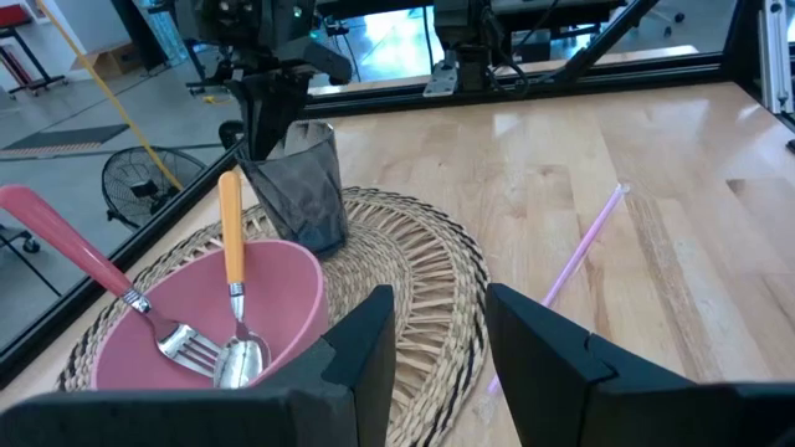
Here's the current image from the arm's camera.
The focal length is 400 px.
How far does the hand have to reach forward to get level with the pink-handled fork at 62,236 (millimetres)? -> About 149 millimetres along the axis.
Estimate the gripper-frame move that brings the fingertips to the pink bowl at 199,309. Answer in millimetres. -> Using the gripper's own axes, the move from the fingertips to the pink bowl at 199,309 is 170 millimetres to the left, 114 millimetres down and 177 millimetres forward.
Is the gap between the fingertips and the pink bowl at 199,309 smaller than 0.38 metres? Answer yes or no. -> yes
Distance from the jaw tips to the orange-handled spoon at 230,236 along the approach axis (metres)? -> Roughly 0.194 metres.
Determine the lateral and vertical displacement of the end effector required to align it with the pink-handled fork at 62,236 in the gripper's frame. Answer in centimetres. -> To center the pink-handled fork at 62,236 on the tool axis, the gripper moves 23.5 centimetres to the left and 4.1 centimetres down.
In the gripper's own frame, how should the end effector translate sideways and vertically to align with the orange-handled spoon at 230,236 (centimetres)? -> You'd move 14.3 centimetres to the left and 5.8 centimetres down.
